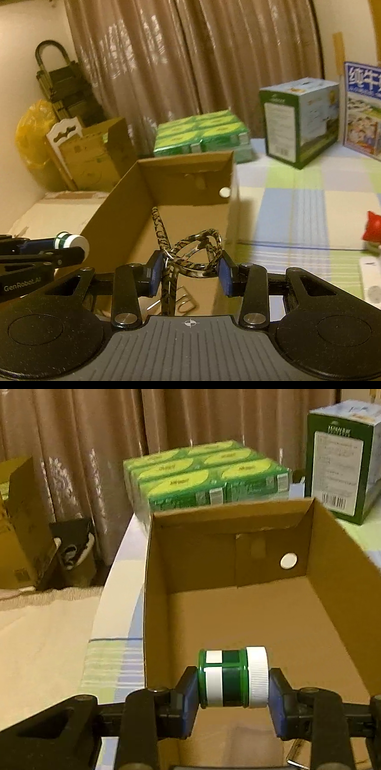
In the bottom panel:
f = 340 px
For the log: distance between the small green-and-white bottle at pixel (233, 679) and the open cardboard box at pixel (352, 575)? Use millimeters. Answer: about 257 mm
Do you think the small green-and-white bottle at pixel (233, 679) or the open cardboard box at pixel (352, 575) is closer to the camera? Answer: the small green-and-white bottle
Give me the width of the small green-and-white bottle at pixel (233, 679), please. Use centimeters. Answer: about 2.9 cm
